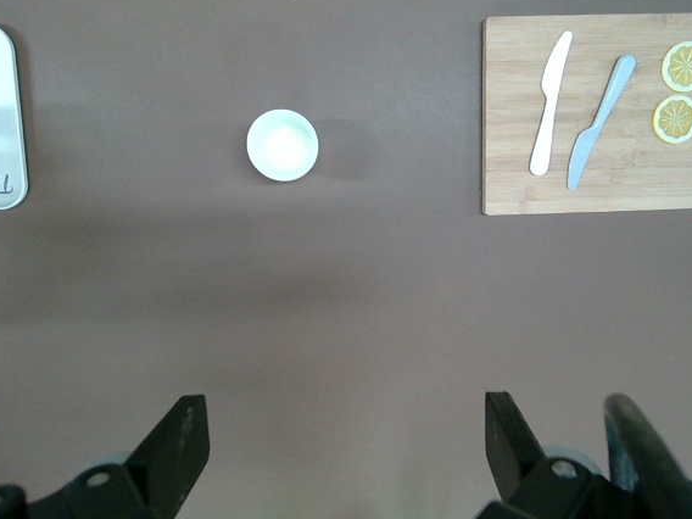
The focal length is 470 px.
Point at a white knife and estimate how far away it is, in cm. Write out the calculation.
Position in the image: (553, 68)
Endpoints: (535, 175), (561, 36)
Apparent size = sqrt((561 - 535)^2 + (175 - 36)^2) = 141 px
Actual size: about 16.7 cm
Distance from the camera = focal length * actual size / apparent size = 470 * 16.7 / 141 = 55.7 cm
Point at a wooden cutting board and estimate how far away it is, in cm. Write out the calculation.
Position in the image: (635, 172)
Endpoints: (616, 14), (620, 209)
Apparent size = sqrt((620 - 616)^2 + (209 - 14)^2) = 195 px
Actual size: about 23.7 cm
Distance from the camera = focal length * actual size / apparent size = 470 * 23.7 / 195 = 57.1 cm
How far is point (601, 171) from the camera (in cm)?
59.1
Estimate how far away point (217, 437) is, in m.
0.64
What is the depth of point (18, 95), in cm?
56.2
